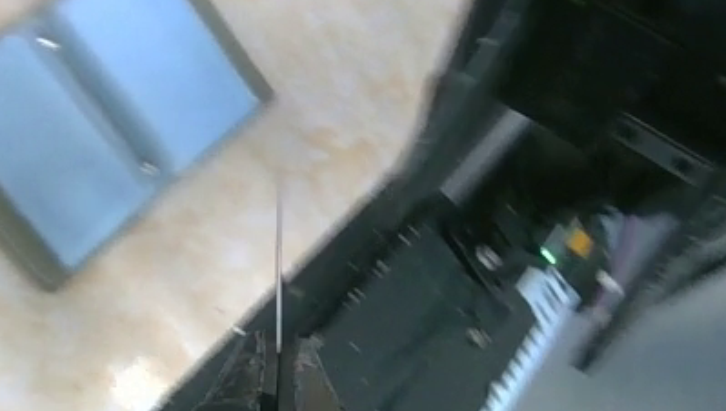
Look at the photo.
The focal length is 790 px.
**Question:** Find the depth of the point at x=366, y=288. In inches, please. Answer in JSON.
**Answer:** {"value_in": 17.5}

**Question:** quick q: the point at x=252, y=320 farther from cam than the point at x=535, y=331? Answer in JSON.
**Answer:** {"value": false}

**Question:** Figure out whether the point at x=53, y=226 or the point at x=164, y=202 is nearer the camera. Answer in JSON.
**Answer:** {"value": "point at x=53, y=226"}

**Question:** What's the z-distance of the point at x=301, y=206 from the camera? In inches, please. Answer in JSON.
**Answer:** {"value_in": 16.9}

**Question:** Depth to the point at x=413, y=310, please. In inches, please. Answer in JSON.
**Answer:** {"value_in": 18.3}

